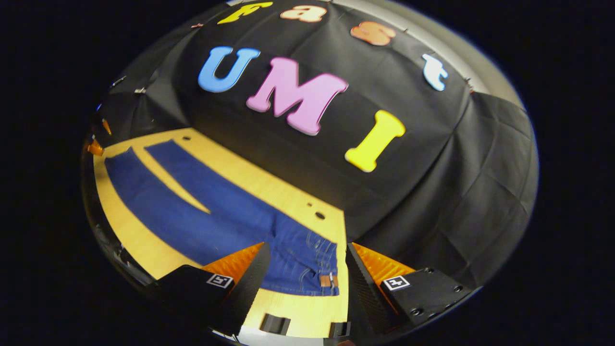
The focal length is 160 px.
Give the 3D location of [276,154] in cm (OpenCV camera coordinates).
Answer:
(-14.4, -11.5, 66.8)

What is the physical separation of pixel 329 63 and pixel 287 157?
1.665 feet

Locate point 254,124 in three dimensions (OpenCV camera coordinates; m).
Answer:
(-0.238, -0.260, 0.612)

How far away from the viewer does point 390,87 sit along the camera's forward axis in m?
0.47

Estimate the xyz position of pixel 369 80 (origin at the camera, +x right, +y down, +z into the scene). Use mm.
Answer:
(245, -442, 467)

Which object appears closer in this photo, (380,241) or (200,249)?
(200,249)

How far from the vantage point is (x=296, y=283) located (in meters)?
0.29

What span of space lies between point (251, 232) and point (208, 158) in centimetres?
42.4

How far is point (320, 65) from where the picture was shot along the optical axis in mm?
460

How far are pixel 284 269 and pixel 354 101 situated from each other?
0.68 m

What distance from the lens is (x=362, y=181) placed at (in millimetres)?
675

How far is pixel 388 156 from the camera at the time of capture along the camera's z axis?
603 millimetres

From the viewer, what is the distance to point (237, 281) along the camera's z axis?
0.07 metres

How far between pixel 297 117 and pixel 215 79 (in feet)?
1.61

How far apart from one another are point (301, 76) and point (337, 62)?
0.534 feet

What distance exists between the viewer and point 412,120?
0.51 metres

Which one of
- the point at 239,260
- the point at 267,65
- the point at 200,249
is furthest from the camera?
the point at 267,65

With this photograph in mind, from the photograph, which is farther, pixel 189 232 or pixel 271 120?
pixel 271 120

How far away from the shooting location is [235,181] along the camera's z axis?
21.19 inches

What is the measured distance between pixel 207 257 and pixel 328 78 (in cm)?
74.0

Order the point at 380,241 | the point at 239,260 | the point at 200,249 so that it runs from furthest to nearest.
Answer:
the point at 380,241, the point at 200,249, the point at 239,260

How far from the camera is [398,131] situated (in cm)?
54.4

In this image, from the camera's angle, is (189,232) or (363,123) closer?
(189,232)
